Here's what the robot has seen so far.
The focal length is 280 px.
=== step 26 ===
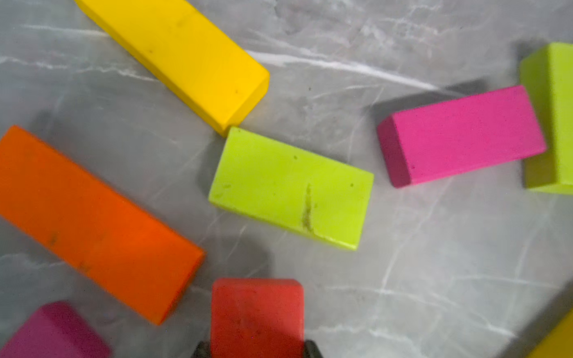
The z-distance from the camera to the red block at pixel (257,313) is 0.08 m.
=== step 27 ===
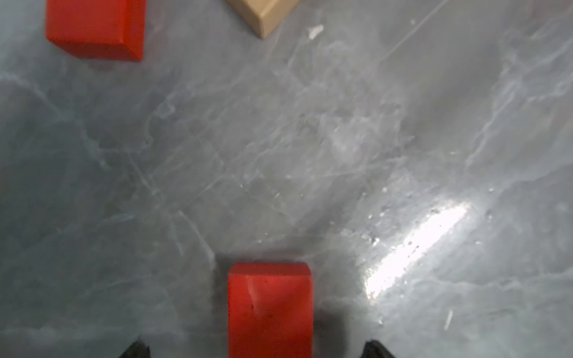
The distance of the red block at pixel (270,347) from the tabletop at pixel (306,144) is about 0.07 m.
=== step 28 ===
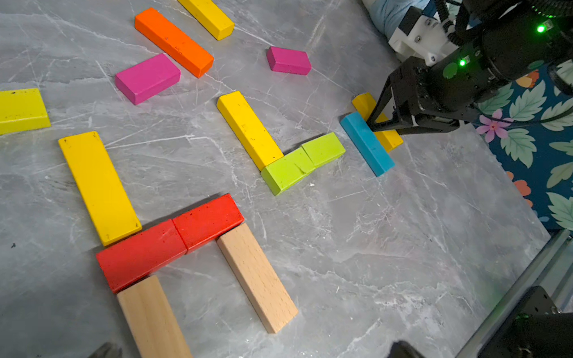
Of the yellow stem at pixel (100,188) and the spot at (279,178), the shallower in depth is the yellow stem at pixel (100,188).
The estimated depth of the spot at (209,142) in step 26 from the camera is 0.12 m.
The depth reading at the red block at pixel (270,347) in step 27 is 0.09 m.
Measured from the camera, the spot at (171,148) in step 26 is 0.12 m away.
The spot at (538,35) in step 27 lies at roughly 0.11 m from the camera.
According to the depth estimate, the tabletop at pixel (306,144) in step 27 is 0.11 m from the camera.
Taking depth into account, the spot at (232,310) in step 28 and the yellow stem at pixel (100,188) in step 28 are 0.14 m apart.
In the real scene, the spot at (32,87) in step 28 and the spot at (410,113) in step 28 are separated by 0.40 m, point to point.
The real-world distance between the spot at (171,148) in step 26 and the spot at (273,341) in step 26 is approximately 0.09 m.
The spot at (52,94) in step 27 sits 0.11 m from the camera.
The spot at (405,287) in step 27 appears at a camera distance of 0.11 m.
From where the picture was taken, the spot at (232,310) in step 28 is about 0.23 m away.
